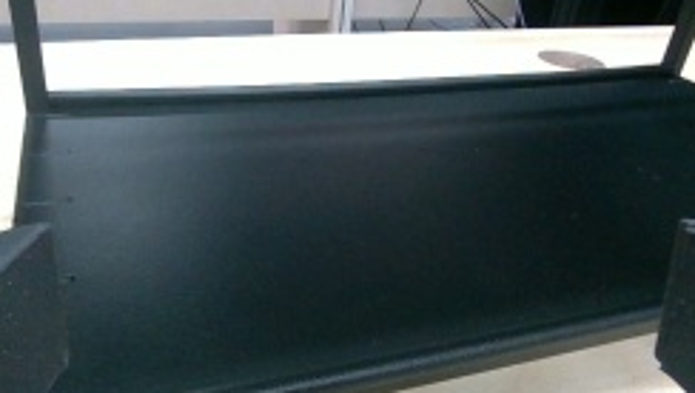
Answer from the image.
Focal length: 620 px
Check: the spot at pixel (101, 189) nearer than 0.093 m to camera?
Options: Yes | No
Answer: No
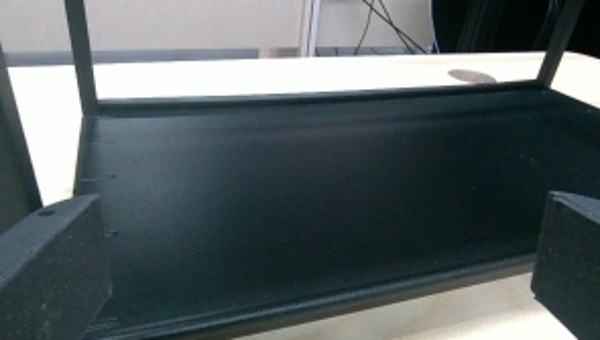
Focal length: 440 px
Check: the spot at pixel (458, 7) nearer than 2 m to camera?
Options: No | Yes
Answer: Yes
